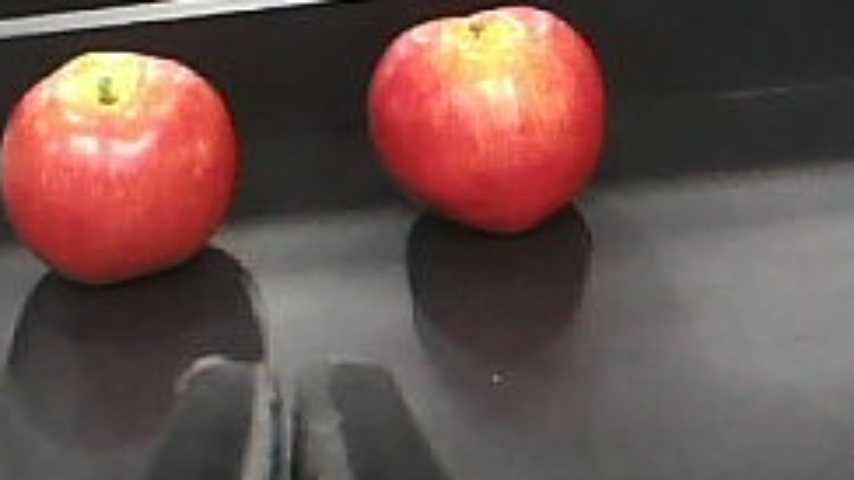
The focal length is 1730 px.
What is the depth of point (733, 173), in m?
0.751
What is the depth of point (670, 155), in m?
0.773
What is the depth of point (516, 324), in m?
0.659
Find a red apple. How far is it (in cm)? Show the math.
Pixel: (488, 103)
Edges: (369, 120), (603, 120)
Apparent size = 603 - 369 = 234 px
Physical size: about 9.6 cm
Depth = focal length * physical size / apparent size = 1730 * 9.6 / 234 = 71.0 cm
